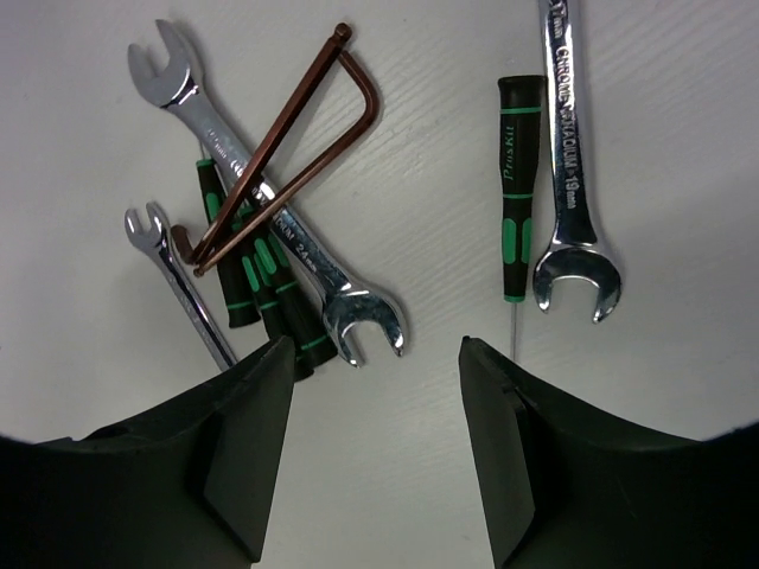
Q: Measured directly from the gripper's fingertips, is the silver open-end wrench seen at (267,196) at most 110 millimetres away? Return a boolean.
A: False
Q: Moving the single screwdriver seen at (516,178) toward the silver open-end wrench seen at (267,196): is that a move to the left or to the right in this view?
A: Left.
